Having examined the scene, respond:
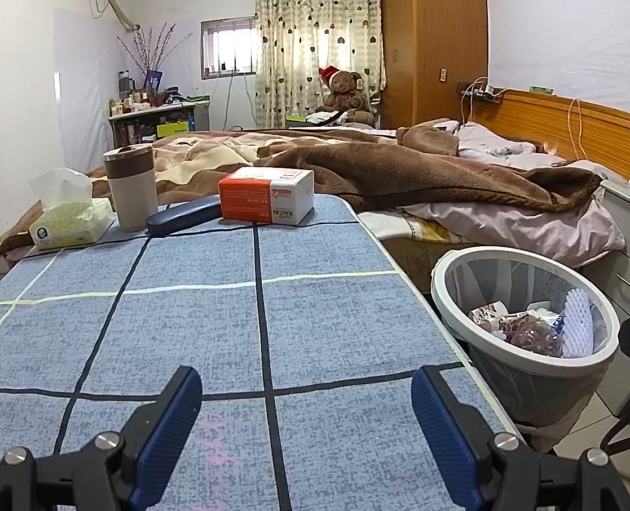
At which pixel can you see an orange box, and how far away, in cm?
(266, 196), 50.3 cm

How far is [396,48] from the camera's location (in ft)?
7.082

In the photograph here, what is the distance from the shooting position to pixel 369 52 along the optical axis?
7.995 feet

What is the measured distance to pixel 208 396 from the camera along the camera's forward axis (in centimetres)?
22.8

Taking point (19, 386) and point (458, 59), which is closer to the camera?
point (19, 386)

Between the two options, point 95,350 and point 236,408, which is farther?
point 95,350

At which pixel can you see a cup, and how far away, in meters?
(133, 188), 0.489 meters

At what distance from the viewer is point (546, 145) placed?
1337 mm

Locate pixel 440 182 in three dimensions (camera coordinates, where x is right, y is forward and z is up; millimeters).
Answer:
(305, 799, 182)

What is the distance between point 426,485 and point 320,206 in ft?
1.573

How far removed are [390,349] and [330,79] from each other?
2713mm

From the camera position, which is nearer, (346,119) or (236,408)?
(236,408)

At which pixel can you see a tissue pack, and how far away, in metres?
(65, 225), 0.451 metres

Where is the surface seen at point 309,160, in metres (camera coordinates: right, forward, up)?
(-0.013, 0.908, 0.256)

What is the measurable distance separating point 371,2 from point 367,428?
3.000 metres

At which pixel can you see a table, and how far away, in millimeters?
(338, 298), 343 millimeters

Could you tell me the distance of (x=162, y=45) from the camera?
7.528 ft

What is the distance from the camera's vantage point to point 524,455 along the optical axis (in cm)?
6.1

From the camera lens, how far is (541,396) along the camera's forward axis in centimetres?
25.9

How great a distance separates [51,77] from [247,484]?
7.300 ft

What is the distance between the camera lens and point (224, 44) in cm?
242.3
